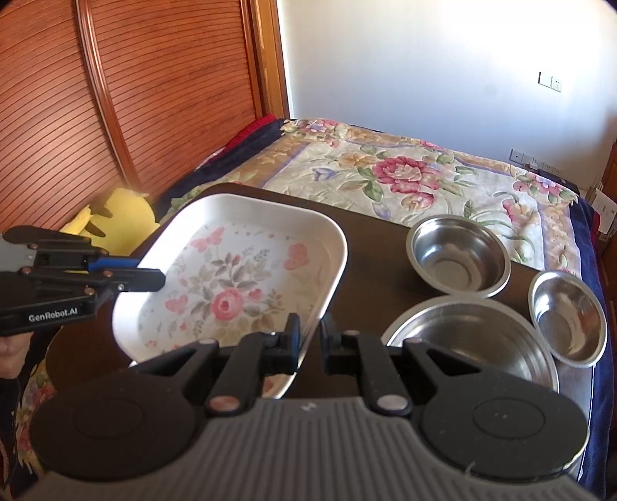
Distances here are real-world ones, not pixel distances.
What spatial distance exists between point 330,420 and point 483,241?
33.0 cm

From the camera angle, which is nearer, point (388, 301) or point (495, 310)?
point (495, 310)

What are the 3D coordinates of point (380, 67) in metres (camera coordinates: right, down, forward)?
(0.470, -1.264, 1.598)

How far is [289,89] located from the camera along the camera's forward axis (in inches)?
80.58

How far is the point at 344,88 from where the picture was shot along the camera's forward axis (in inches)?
72.19

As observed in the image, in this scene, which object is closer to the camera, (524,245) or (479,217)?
(524,245)

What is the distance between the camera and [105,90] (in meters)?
0.571

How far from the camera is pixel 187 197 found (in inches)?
33.56

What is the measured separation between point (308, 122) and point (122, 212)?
0.997 m

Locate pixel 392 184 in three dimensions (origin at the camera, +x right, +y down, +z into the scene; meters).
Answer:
(0.284, -0.242, 0.946)

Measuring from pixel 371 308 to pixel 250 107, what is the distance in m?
1.163

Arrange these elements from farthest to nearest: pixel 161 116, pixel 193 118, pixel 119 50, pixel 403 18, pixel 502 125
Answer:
pixel 502 125, pixel 403 18, pixel 193 118, pixel 161 116, pixel 119 50

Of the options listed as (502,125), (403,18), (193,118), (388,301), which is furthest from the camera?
(502,125)

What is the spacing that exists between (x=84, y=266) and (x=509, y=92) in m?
2.038

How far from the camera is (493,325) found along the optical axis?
0.715 feet

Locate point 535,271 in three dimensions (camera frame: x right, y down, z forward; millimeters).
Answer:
(316, 23, 312)

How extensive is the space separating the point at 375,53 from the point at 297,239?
76.79 inches

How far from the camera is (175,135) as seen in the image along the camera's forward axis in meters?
0.882

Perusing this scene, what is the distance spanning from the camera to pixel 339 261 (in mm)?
166

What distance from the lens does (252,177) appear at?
3.198 ft

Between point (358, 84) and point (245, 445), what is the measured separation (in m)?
2.150

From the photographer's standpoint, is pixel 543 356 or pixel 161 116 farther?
pixel 161 116

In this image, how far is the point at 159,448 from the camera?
39 millimetres
